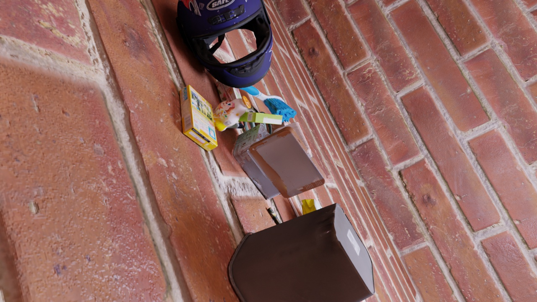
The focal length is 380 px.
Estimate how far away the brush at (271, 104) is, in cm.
120.4
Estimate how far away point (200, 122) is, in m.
0.862
